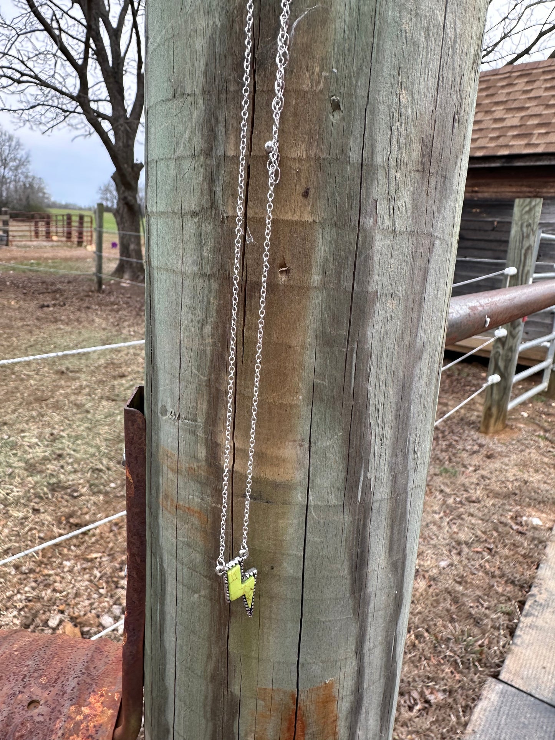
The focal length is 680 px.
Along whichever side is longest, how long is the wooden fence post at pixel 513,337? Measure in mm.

1320 mm

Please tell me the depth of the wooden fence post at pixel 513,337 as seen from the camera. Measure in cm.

379.4 cm

